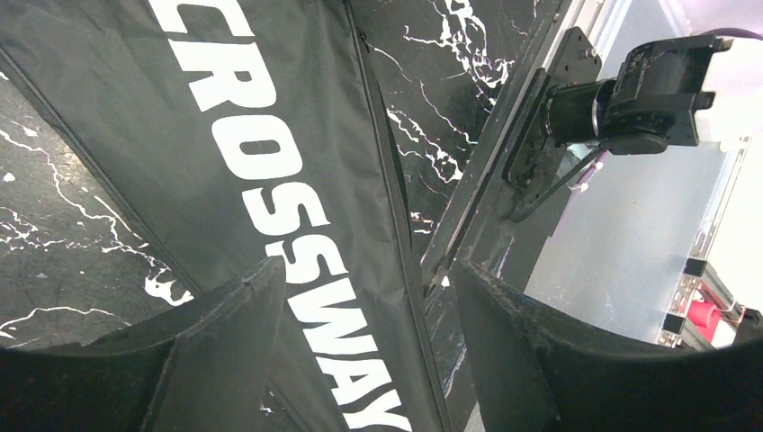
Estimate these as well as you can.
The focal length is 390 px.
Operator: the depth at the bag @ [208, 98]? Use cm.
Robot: 24.9
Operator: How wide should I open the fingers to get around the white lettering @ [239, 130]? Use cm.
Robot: 5.0
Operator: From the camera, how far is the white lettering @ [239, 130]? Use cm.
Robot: 25.9
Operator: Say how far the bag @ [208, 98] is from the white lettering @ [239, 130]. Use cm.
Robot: 2.7
